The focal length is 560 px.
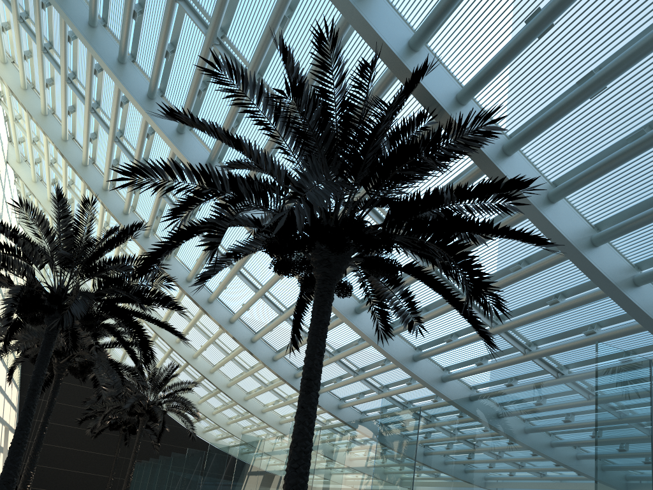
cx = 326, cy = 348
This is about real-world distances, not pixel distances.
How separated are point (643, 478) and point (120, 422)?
101 feet

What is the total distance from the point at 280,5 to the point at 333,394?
1318 cm

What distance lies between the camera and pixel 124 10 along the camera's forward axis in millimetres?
10946

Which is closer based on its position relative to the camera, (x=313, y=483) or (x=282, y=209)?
(x=282, y=209)

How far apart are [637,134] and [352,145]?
3.64 m

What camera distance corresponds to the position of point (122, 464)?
33.5 meters

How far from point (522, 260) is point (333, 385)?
364 inches

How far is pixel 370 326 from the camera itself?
13509 mm

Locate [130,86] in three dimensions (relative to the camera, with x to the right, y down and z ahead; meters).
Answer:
(-4.31, -5.76, 12.23)

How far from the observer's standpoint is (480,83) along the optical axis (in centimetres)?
730

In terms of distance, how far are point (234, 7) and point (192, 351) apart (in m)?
16.2

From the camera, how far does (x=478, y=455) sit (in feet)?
17.2

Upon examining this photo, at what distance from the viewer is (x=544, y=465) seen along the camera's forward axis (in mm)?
4492

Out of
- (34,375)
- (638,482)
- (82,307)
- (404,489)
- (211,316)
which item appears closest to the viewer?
(638,482)

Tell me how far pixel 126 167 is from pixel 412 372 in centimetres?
918

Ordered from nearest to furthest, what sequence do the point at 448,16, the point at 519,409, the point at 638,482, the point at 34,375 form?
the point at 638,482 < the point at 519,409 < the point at 448,16 < the point at 34,375

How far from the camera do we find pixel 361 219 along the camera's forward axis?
6826mm

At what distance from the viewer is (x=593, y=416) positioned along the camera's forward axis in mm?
4179

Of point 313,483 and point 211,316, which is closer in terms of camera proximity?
point 313,483

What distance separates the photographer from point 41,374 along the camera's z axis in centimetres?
1049

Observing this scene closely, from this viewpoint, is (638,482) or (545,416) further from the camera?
(545,416)

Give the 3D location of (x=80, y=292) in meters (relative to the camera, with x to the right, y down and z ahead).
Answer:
(-4.39, -1.00, 9.93)

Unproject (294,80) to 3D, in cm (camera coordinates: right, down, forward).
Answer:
(-29, -241, 501)
